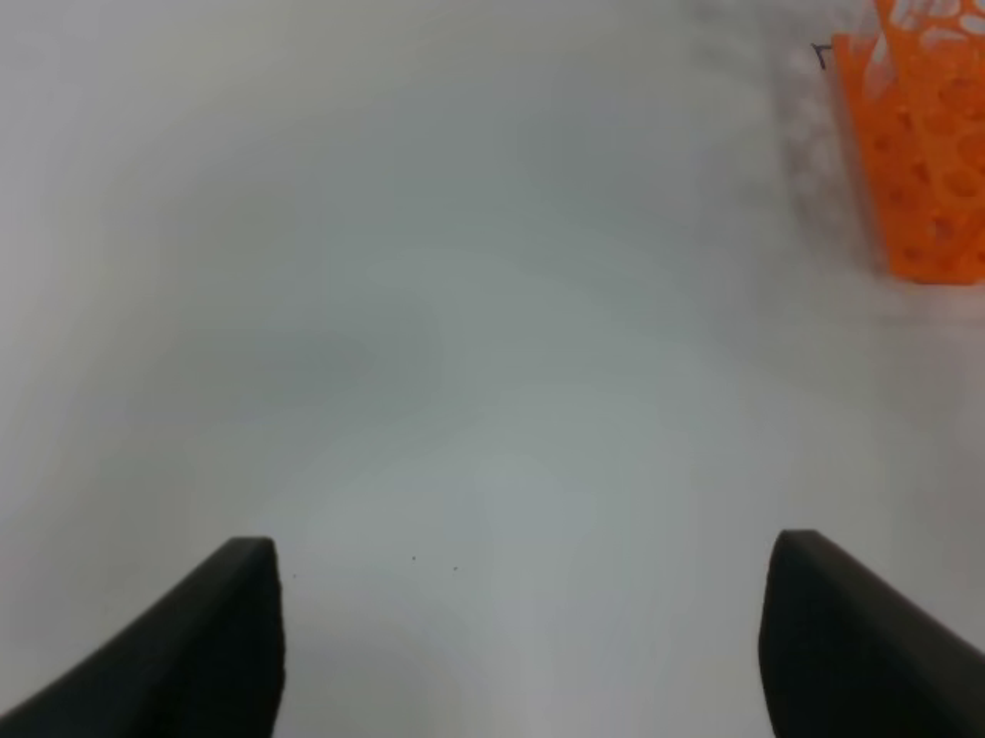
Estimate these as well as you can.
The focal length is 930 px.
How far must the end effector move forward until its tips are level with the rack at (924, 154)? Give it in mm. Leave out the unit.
318
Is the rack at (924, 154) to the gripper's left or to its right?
right
